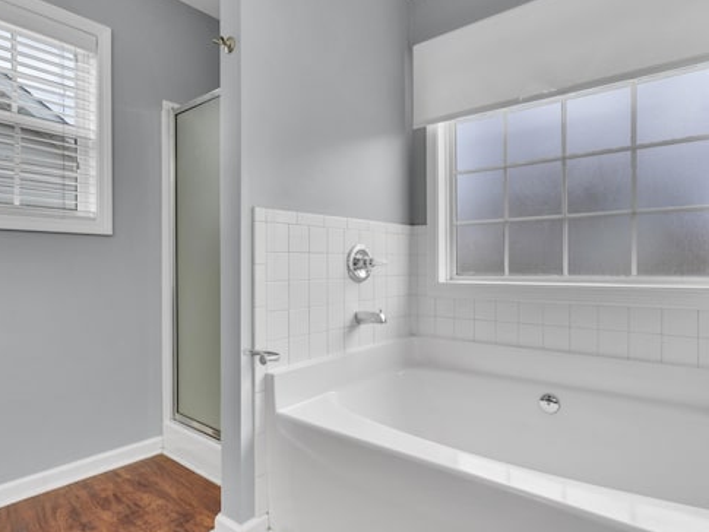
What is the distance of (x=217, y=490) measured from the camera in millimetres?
1962

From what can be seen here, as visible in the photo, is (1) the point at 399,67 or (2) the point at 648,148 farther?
(1) the point at 399,67

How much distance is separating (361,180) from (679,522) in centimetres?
165

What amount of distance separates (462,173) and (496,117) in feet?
1.06

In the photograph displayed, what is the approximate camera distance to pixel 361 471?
1.26 meters

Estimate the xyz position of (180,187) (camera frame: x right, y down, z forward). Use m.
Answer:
(-0.96, -0.43, 2.36)

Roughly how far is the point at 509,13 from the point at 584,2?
0.32 meters

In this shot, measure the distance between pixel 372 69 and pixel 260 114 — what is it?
0.83 metres

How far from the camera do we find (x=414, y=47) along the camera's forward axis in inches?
91.3

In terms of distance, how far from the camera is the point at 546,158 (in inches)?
80.9

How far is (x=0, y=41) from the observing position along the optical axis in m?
1.88

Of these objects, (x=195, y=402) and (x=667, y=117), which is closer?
(x=667, y=117)

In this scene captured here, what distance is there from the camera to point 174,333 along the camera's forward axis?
2.39 m

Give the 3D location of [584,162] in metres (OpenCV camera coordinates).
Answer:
(1.07, -0.48, 1.96)

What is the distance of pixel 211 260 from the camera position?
2183 mm

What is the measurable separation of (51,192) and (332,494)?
1.87 meters

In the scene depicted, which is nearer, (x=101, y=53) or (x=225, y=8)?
(x=225, y=8)

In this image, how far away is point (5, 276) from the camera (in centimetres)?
187

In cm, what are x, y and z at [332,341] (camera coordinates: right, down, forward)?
(-10, 33, 185)

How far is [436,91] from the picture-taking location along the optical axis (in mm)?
2235

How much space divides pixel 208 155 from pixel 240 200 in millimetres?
836
